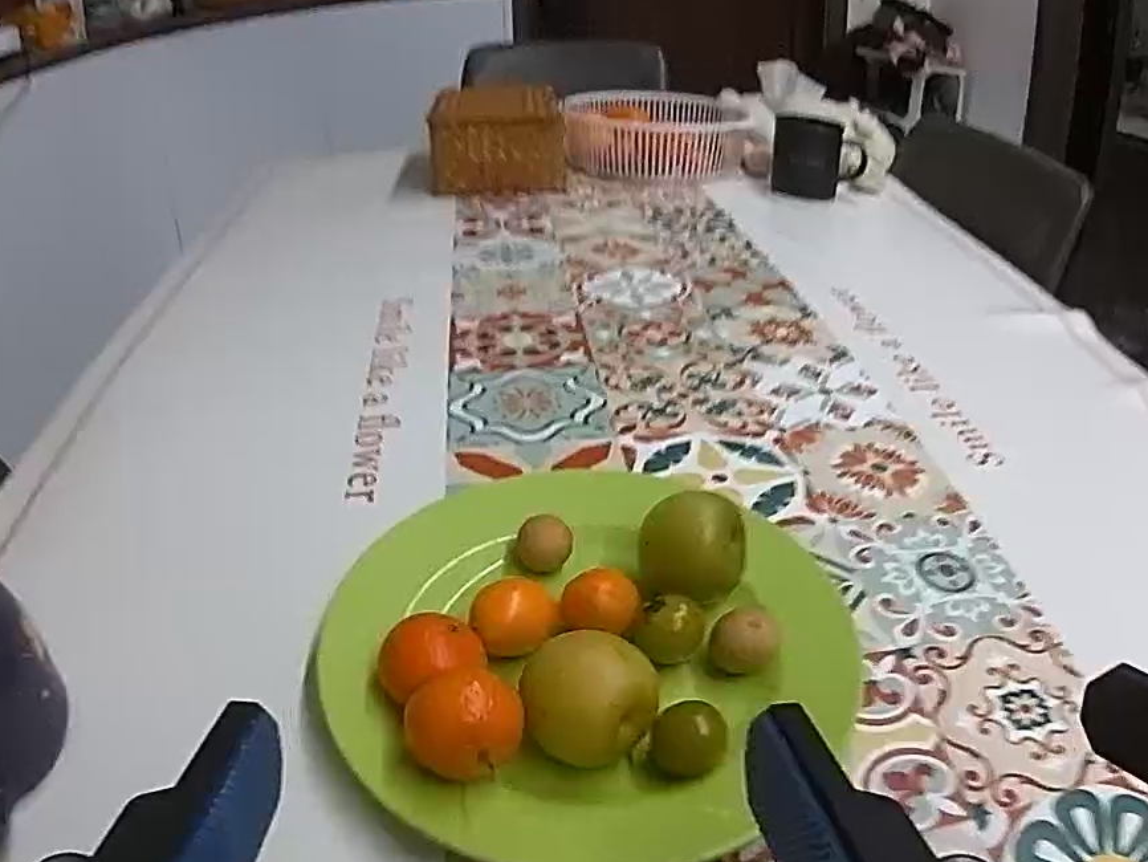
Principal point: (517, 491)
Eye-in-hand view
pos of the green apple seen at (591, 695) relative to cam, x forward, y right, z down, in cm (27.1, 2.7, 6.5)
